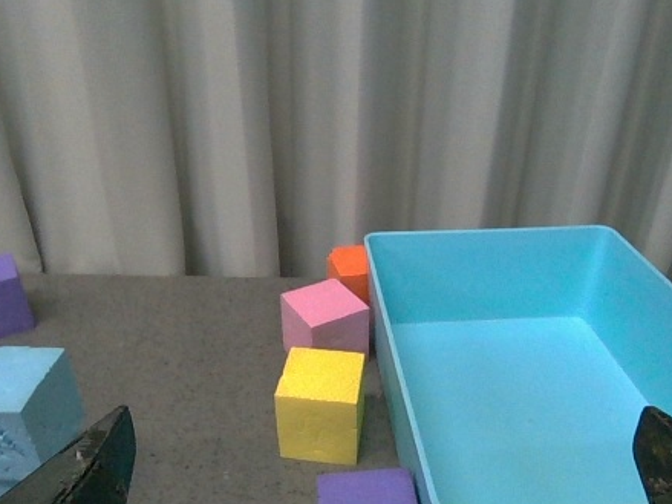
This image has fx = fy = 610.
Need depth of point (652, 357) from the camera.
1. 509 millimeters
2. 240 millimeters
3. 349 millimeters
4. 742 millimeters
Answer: 1.
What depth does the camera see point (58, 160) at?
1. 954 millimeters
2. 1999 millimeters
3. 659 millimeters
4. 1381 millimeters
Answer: 3.
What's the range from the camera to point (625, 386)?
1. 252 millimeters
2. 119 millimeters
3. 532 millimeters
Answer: 3.
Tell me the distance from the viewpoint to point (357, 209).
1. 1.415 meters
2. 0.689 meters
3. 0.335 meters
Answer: 2.
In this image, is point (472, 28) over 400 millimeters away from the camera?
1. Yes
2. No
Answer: 1.
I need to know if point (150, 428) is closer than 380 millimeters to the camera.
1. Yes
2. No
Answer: 2.
